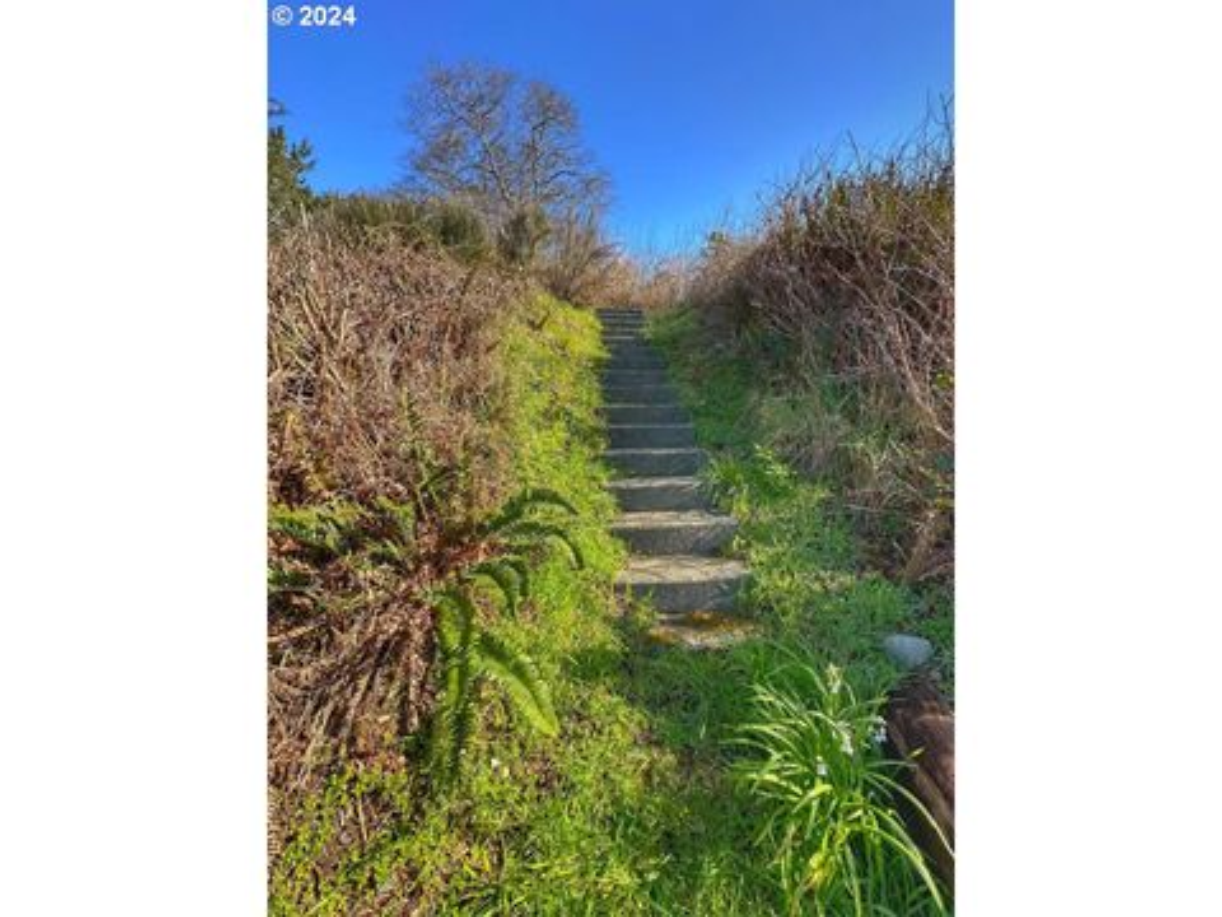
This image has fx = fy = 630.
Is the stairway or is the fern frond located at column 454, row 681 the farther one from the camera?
the stairway
